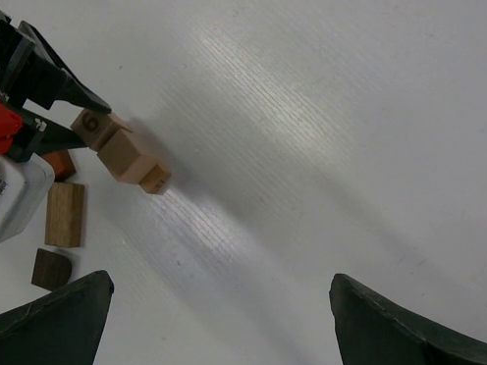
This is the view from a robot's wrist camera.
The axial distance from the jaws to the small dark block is 12 cm.
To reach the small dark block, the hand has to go left.
